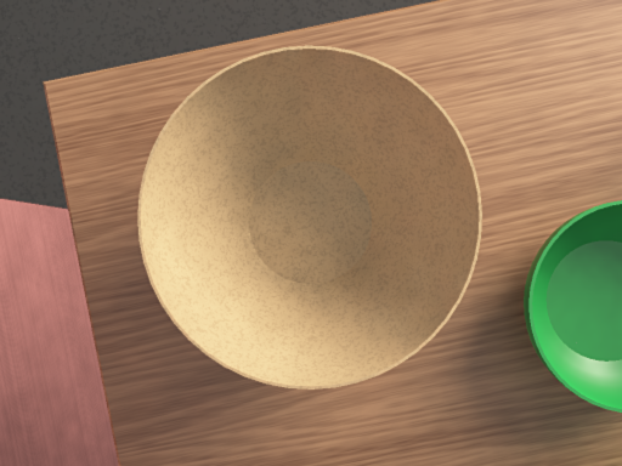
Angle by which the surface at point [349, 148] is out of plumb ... 40 degrees
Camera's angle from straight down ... 1 degree
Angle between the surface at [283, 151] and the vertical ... 42 degrees
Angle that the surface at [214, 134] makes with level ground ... 58 degrees
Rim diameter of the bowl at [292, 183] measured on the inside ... 15.2 centimetres
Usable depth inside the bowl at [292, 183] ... 6.6 centimetres
